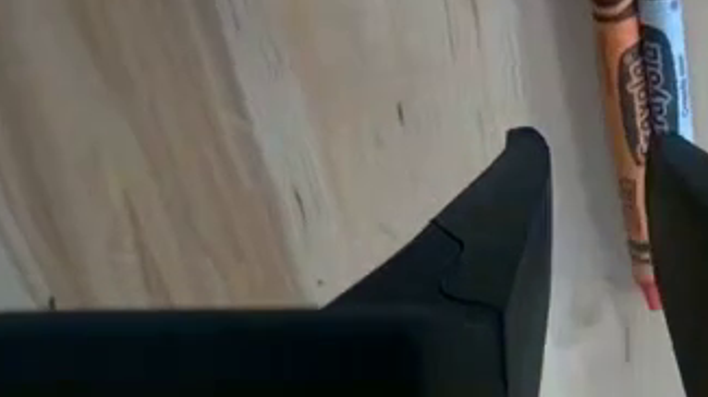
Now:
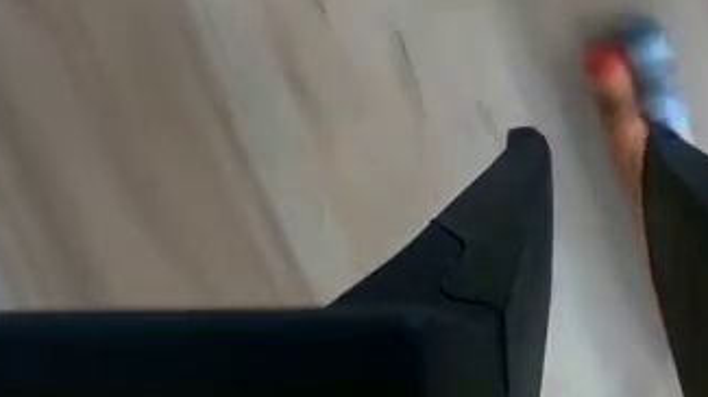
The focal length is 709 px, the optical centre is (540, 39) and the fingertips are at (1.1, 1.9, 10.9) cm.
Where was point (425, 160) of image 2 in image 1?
[402, 34]
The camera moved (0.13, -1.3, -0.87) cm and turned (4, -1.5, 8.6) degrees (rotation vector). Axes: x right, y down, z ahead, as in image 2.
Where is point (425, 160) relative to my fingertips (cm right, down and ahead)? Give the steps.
In image 1: (402, 34)
Lens distortion: small
Corrected for the turn = (402, 34) rotated by (-4, 1.5, -8.6) degrees = (425, 103)
Parallax in y = 103 - 160 = -57 px
Pixels from centre = 103 - 39 = 64 px
Depth = (focal length * move down - pixels from centre * move ahead) / parallax = (709 * (-1.3) - 64 * (-0.87)) / (-57) = (-921.7 - (-55.68)) / (-57) = -866.02 / (-57) = 15.2 cm
Right of the camera = (x - centre x) * depth / focal length = (425 - 540) * 15.2 / 709 = -2.5 cm
Down from the camera = (y - centre y) * depth / focal length = (160 - 39) * 15.2 / 709 = 2.6 cm
Offset = (right, down, depth) - fingertips = (-2.5, 2.6, 15.2) - (1.1, 1.9, 10.9) = (-3.6, 0.7, 4.3) cm
Between the fingers? no
